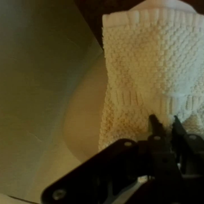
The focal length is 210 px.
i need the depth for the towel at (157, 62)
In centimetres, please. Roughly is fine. 14
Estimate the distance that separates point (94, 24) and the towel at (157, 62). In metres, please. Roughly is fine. 0.28
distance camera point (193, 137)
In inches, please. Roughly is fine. 5
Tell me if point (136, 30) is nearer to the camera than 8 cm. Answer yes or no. No.
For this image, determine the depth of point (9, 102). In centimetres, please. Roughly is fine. 47
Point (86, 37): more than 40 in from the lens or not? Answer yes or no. No.
